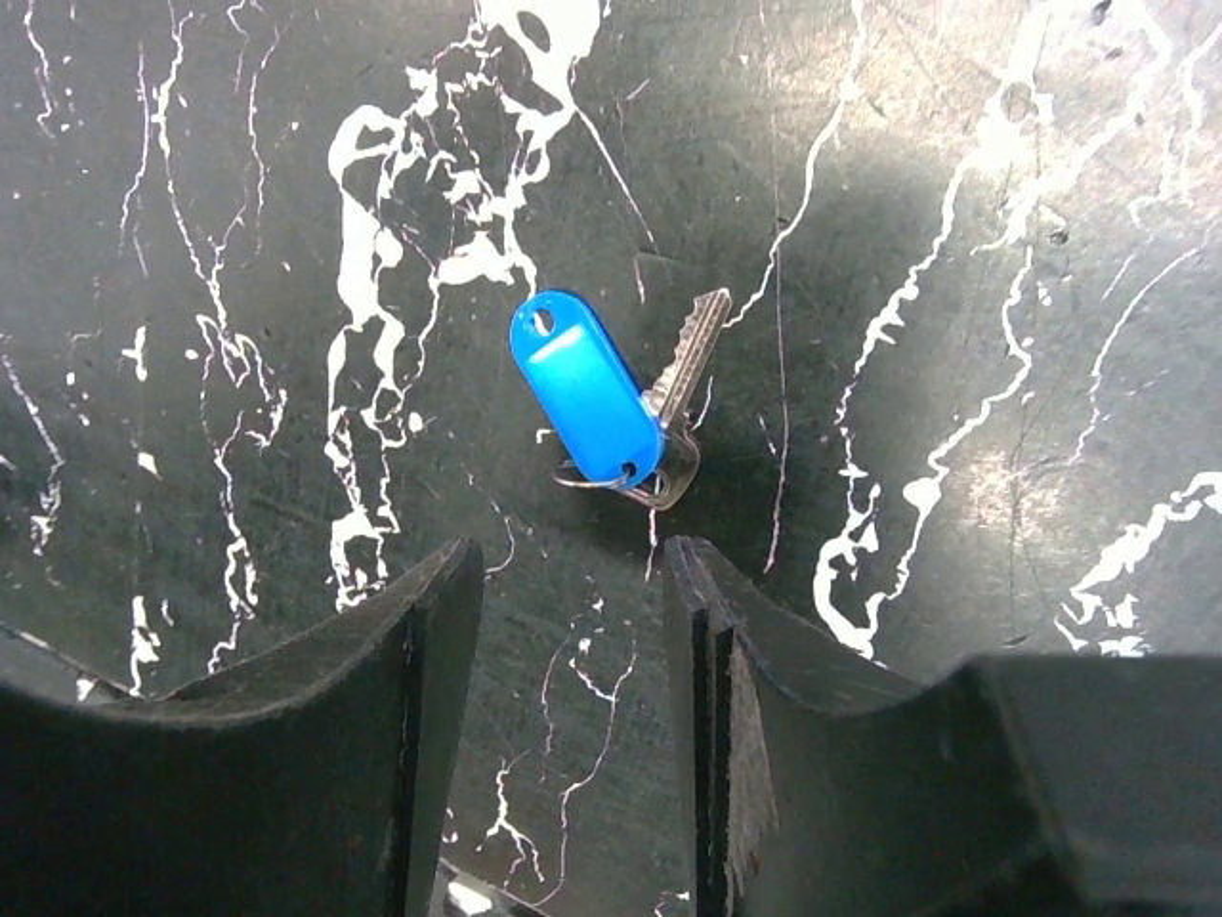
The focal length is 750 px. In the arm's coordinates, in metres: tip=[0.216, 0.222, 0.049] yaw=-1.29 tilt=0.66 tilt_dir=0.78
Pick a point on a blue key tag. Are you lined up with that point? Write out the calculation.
Blue key tag: pixel (575, 371)
Going straight down, the gripper lands at: (623, 496)
Error right in the image ≈ -0.011 m
Error up in the image ≈ 0.030 m
Image right, in the arm's axes = (cos(yaw), sin(yaw)) = (cos(-1.29), sin(-1.29)) = (0.277, -0.961)
Image up, in the arm's axes = (-sin(yaw), cos(yaw)) = (0.961, 0.277)
Move = error right · image right + error up · image up = -0.011 · (0.277, -0.961) + 0.030 · (0.961, 0.277) = (0.026, 0.019) m
Goal = tip + move = (0.216, 0.222) + (0.026, 0.019) = (0.242, 0.241) m
Length of the move = √(0.026² + 0.019²) = 0.032 m
Lined up (within 0.02 m)? 0.032 ≥ 0.02, so no
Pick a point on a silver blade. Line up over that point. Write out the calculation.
Silver blade: pixel (669, 400)
Going straight down, the gripper lands at: (623, 496)
Error right in the image ≈ 0.010 m
Error up in the image ≈ 0.024 m
Image right, in the arm's axes = (cos(yaw), sin(yaw)) = (cos(-1.29), sin(-1.29)) = (0.277, -0.961)
Image up, in the arm's axes = (-sin(yaw), cos(yaw)) = (0.961, 0.277)
Move = error right · image right + error up · image up = 0.010 · (0.277, -0.961) + 0.024 · (0.961, 0.277) = (0.026, -0.003) m
Goal = tip + move = (0.216, 0.222) + (0.026, -0.003) = (0.242, 0.219) m
Length of the move = √(0.026² + (-0.003)²) = 0.026 m
Lined up before moving (within 0.02 m)? 0.026 ≥ 0.02, so no
